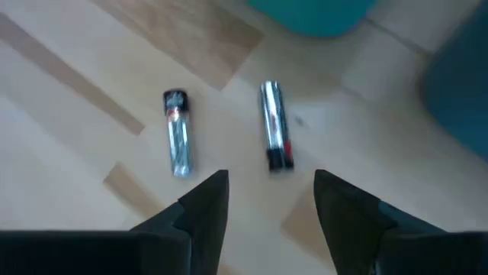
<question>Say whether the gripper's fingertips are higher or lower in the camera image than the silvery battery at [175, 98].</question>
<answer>Lower.</answer>
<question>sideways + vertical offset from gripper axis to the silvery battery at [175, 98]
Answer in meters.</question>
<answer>Left by 0.052 meters and up by 0.027 meters.</answer>
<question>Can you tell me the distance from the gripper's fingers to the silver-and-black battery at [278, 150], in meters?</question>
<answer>0.032 meters.</answer>
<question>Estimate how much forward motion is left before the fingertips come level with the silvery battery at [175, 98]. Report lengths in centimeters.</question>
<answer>5.0 centimeters.</answer>
